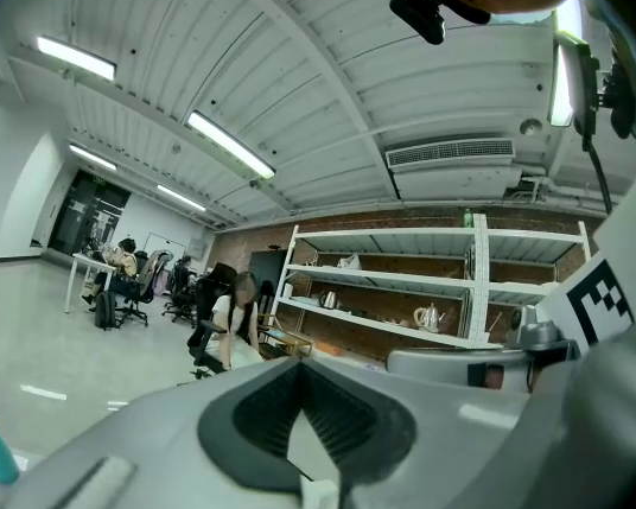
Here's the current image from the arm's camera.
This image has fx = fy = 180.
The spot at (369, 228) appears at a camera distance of 240.5 cm.
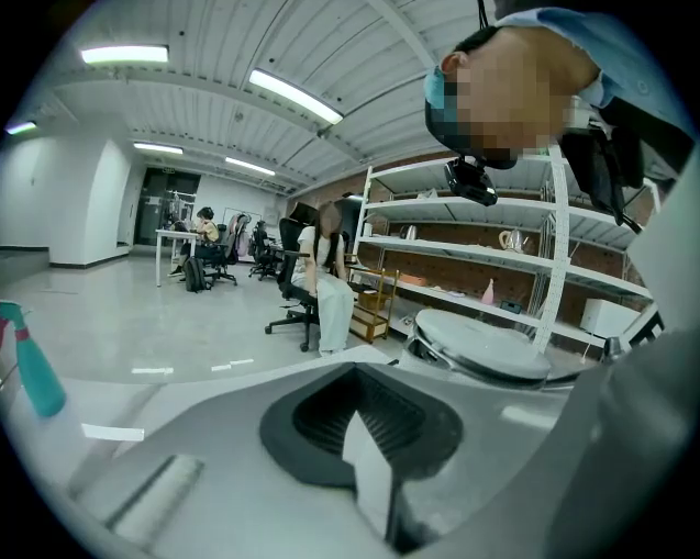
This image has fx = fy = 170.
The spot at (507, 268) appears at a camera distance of 129.5 cm.
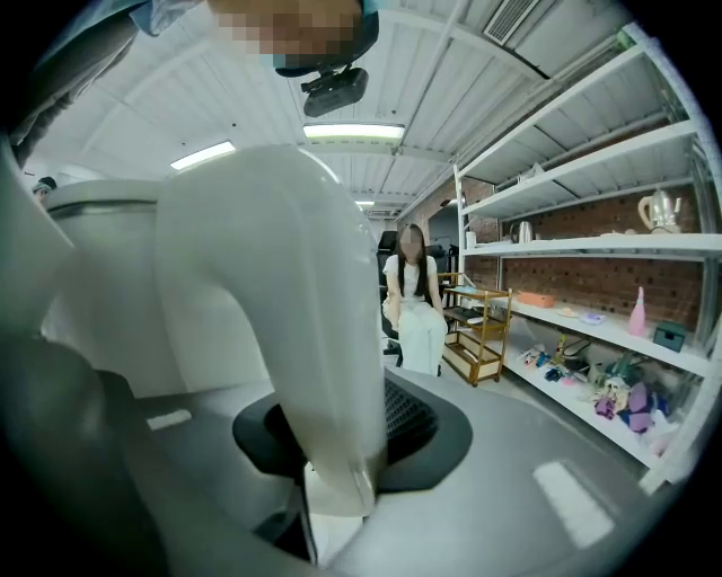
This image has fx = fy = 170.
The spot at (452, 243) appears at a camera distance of 209.3 cm.
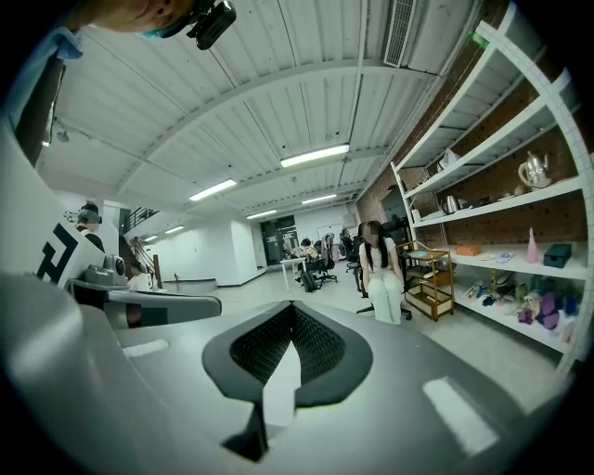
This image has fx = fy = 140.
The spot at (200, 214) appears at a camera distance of 435.5 cm.
